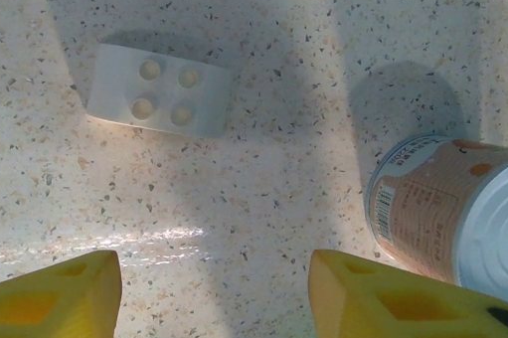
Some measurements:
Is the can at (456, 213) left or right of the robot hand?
right

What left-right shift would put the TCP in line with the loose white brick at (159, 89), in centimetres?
2.2 centimetres to the left

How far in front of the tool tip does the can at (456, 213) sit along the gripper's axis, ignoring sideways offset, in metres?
around 0.054 metres

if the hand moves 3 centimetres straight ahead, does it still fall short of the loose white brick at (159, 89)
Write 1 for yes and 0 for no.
1

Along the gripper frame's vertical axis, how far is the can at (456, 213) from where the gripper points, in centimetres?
2.6 centimetres down

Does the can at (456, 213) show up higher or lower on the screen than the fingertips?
higher

